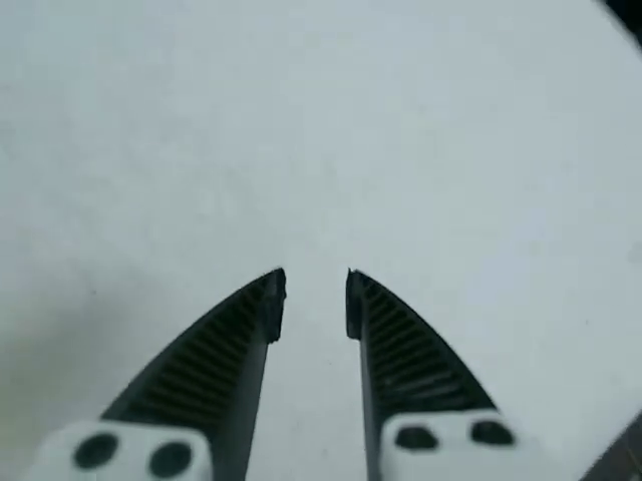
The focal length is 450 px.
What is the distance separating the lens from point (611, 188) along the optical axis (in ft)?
0.96

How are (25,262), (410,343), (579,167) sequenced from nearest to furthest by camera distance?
(410,343) → (25,262) → (579,167)

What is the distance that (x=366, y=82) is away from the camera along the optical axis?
26.7 centimetres

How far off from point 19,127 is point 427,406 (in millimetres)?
230

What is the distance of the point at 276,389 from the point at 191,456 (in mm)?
161

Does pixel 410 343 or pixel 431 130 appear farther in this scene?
pixel 431 130

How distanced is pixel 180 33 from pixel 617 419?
33.3cm

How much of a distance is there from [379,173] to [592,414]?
18.6cm

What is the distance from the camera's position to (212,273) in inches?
9.08

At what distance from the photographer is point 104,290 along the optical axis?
0.22m

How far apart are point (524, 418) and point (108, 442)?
243mm

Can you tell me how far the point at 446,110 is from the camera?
0.28m

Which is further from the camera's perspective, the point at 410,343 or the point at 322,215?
the point at 322,215

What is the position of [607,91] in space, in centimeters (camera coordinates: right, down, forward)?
(19.6, -9.6, 30.7)

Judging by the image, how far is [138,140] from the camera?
0.765 ft

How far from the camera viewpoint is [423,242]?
0.847 feet

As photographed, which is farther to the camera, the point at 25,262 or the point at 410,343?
the point at 25,262

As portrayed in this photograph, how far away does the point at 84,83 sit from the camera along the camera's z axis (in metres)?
0.23

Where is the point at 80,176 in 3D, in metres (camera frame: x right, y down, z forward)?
(-0.115, -0.028, 0.224)

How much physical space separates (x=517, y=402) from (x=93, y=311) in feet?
0.75

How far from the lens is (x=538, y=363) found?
26.2cm

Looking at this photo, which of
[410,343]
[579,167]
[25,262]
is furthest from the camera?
[579,167]

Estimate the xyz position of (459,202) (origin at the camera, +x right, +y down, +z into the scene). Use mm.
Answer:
(85, -18, 267)
